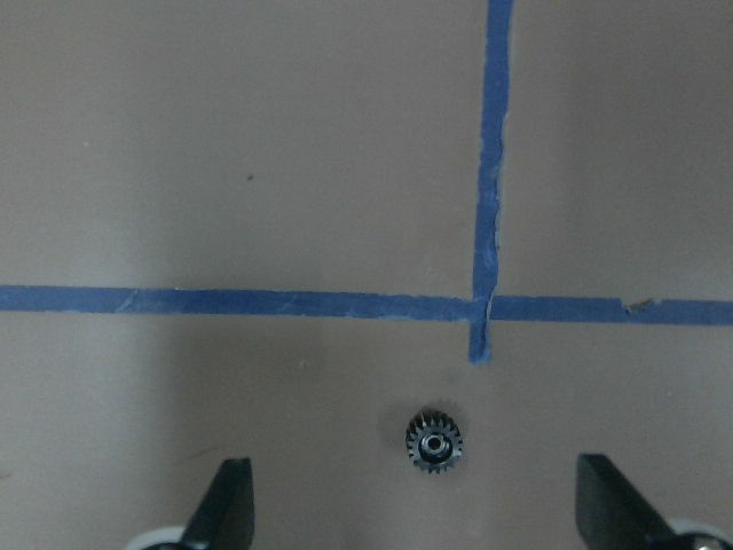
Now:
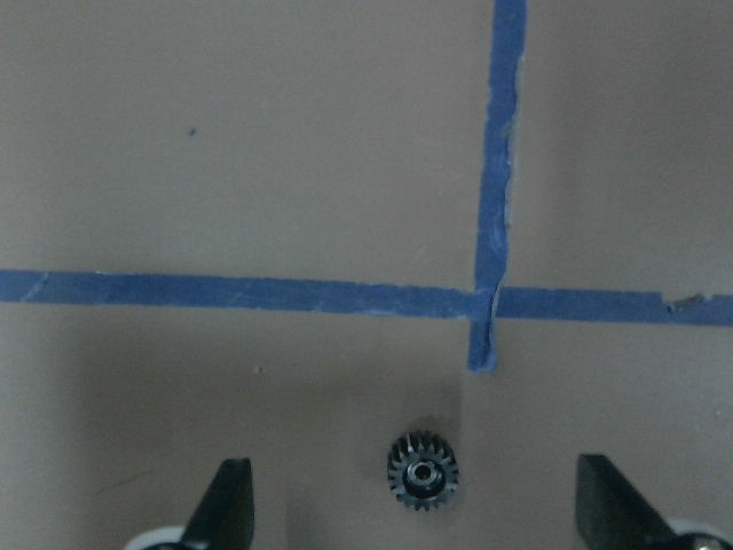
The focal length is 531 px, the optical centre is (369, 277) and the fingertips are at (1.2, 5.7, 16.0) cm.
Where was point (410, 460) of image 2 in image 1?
[424, 433]
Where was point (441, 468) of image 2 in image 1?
[448, 439]
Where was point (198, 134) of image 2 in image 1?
[255, 179]
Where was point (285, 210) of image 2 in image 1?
[322, 238]
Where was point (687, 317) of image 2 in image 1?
[642, 318]
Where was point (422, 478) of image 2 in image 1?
[433, 448]
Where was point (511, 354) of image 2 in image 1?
[502, 349]
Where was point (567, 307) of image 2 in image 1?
[546, 311]
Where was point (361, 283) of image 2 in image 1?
[383, 294]
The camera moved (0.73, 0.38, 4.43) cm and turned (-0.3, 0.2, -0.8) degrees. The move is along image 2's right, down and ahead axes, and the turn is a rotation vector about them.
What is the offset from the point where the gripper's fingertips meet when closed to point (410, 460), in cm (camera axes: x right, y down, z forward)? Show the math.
Same point in image 1: (424, 433)
Lens distortion: small
Without the rotation = (424, 433) rotated by (0.3, -0.2, 0.8) degrees = (420, 431)
Disparity in y = 431 − 460 = -29 px
Pixels from centre = 431 − 277 = 154 px
Depth = (focal length × move down − pixels from centre × move ahead) / disparity = (531 × 0.38 − 154 × 4.43) / (-29) = (201.78 − 682.22) / (-29) = -480.44 / (-29) = 16.6 cm
Right of the camera = (x − centre x) × depth / focal length = (410 − 369) × 16.6 / 531 = 1.3 cm
Down from the camera = (y − centre y) × depth / focal length = (460 − 277) × 16.6 / 531 = 5.7 cm
Offset = (right, down, depth) − fingertips = (1.3, 5.7, 16.6) − (1.2, 5.7, 16.0) = (0.1, 0.0, 0.6) cm
Would closing now pinch that exact spot? maybe
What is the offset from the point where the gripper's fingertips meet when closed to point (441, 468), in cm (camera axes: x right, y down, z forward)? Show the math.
Same point in image 1: (448, 439)
Lens distortion: small
Without the rotation = (448, 439) rotated by (0.3, -0.2, 0.8) degrees = (444, 437)
Disparity in y = 437 − 468 = -31 px
Pixels from centre = 437 − 277 = 160 px
Depth = (focal length × move down − pixels from centre × move ahead) / disparity = (531 × 0.38 − 160 × 4.43) / (-31) = (201.78 − 708.8) / (-31) = -507.02 / (-31) = 16.4 cm
Right of the camera = (x − centre x) × depth / focal length = (441 − 369) × 16.4 / 531 = 2.2 cm
Down from the camera = (y − centre y) × depth / focal length = (468 − 277) × 16.4 / 531 = 5.9 cm
Offset = (right, down, depth) − fingertips = (2.2, 5.9, 16.4) − (1.2, 5.7, 16.0) = (1.0, 0.2, 0.4) cm
Would closing now pinch that exact spot? yes
